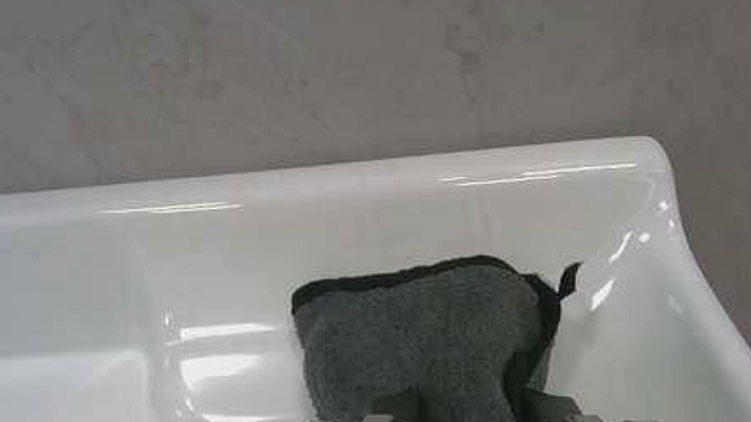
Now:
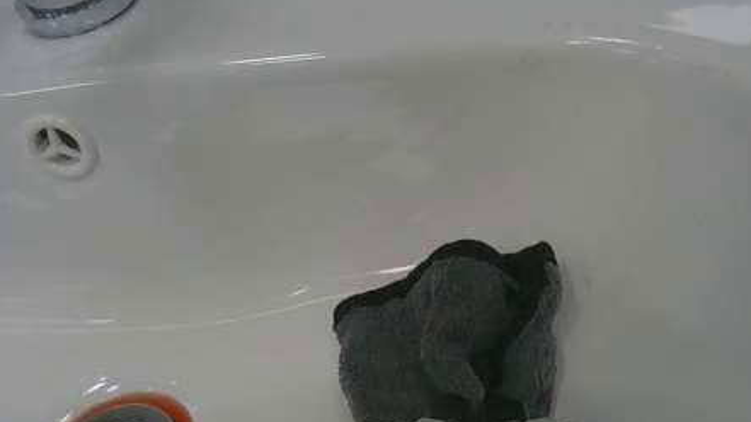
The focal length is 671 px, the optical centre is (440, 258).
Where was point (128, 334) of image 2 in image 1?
out of view
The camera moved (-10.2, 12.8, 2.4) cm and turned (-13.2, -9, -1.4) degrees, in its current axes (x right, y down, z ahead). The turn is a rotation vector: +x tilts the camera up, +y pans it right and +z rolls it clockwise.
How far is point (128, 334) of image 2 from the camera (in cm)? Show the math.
Match in image 1: out of view, so can't triangulate
Estimated depth ≈ 30.9 cm
